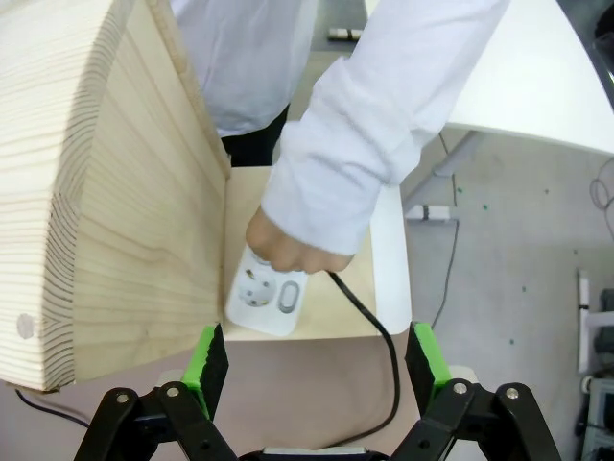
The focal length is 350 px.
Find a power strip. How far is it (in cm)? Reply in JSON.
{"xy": [267, 303], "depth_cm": 33.5}
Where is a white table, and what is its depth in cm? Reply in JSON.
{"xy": [537, 67], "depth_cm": 55.9}
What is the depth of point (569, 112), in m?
0.537
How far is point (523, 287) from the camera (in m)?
1.353
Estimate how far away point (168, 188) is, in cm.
20.3
